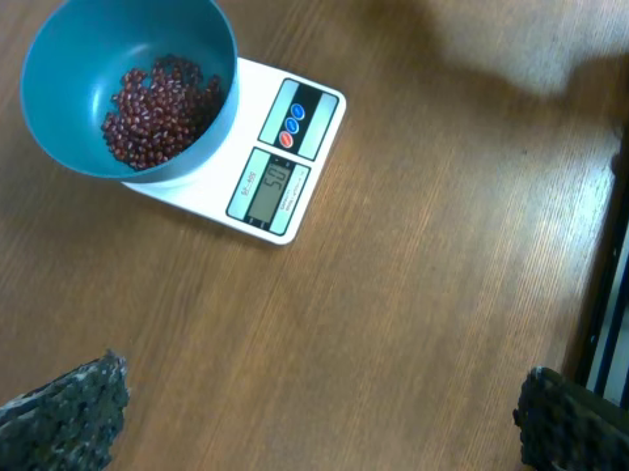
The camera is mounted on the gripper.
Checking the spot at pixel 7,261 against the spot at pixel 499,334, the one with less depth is the spot at pixel 499,334.
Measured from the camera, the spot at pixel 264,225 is 37.2 centimeters away.
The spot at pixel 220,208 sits 37.5 centimeters from the camera.
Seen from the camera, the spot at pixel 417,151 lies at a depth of 39.1 centimeters.
